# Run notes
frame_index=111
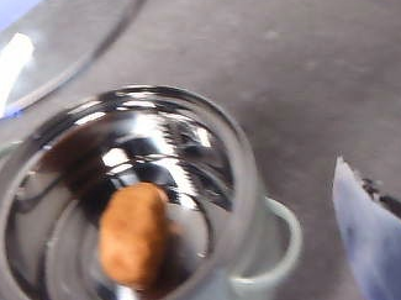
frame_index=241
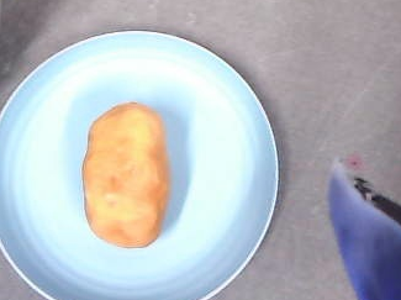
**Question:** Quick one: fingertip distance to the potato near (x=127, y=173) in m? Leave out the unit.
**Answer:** 0.212

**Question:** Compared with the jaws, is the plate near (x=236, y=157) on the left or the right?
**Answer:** right

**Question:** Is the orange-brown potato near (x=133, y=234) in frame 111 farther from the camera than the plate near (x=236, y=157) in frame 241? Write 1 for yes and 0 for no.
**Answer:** 1

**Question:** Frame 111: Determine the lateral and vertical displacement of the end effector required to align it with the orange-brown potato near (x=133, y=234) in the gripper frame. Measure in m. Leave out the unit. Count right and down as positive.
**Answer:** -0.010, 0.212

